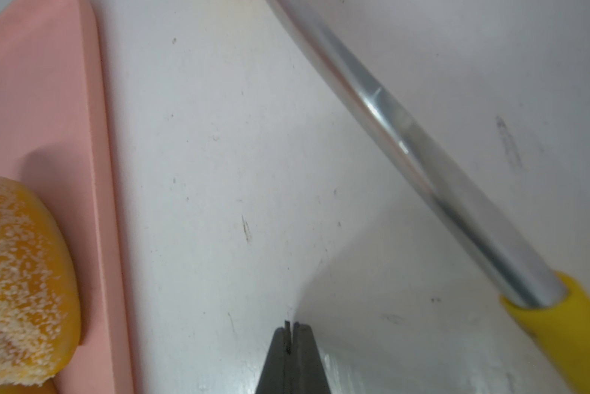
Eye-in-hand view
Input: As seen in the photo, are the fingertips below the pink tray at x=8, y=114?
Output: yes
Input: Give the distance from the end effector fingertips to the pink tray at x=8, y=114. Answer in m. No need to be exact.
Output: 0.24 meters
